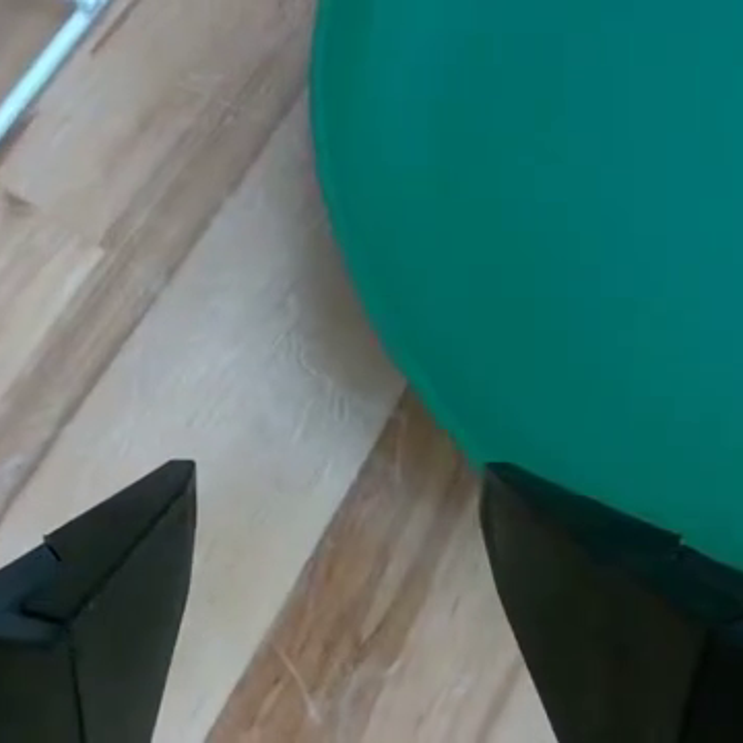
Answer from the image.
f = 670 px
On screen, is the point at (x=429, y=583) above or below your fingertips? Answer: The point at (x=429, y=583) appears below the fingertips in the photo.
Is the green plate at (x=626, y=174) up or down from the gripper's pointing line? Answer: Go up.
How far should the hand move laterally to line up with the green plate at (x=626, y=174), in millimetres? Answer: It's 89 millimetres to the right.
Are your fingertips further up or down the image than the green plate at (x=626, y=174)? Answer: In the image, the fingertips appear further down.
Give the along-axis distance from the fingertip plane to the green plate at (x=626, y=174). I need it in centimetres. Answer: 10.1 centimetres ahead.
